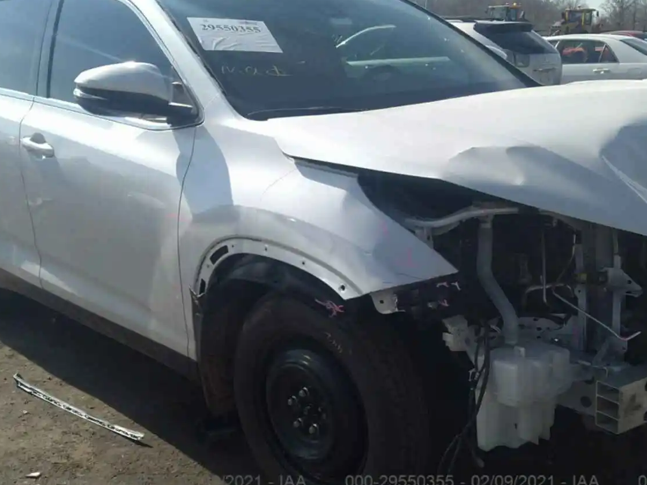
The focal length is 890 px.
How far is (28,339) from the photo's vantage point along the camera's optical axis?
16.7ft

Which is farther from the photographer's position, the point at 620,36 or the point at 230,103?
the point at 620,36

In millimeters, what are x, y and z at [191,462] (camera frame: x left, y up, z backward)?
(548, -912, -3650)

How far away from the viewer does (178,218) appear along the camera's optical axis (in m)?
3.26

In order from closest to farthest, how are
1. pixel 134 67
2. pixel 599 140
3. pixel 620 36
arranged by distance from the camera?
pixel 599 140 → pixel 134 67 → pixel 620 36

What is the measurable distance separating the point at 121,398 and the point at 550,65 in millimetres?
6259

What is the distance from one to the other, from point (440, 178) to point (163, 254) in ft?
4.19

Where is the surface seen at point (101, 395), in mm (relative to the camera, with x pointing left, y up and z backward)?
(1079, -746, -4304)

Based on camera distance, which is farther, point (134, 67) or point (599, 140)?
point (134, 67)

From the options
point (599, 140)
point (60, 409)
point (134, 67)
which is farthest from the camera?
point (60, 409)

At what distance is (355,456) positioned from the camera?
2.93 m

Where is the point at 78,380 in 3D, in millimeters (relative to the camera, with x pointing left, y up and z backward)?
(1244, -699, -4496)

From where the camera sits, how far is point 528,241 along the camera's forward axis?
114 inches

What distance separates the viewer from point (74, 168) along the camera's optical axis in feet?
12.4

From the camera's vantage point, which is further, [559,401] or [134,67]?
[134,67]

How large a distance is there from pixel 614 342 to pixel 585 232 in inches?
13.6

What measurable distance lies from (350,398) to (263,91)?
122 cm

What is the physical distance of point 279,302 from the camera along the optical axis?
116 inches

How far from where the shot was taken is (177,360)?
352 cm

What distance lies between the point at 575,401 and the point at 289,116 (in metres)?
1.39

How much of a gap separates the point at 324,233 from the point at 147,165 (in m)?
1.02

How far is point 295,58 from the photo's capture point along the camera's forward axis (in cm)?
357

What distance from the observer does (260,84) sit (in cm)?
337
